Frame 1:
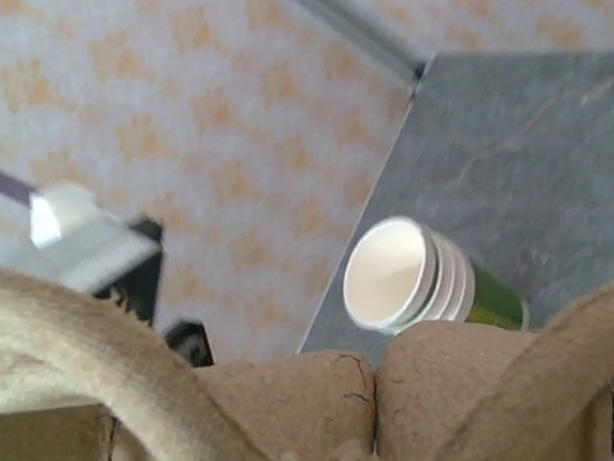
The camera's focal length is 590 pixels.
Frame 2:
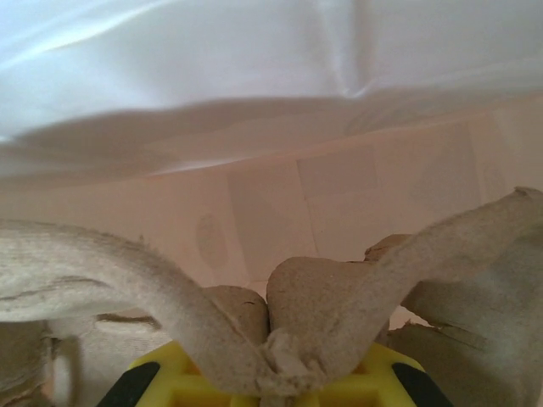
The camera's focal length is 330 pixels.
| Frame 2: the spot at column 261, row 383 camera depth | 5.6 cm |
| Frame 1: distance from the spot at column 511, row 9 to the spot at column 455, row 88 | 15.5 cm |
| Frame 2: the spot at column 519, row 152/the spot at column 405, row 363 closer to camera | The spot at column 405, row 363 |
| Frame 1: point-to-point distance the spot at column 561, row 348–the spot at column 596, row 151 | 52.9 cm |
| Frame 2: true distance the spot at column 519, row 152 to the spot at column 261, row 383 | 28.0 cm |
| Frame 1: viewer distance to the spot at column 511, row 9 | 57.4 cm |
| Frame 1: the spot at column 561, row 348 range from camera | 6.0 cm |
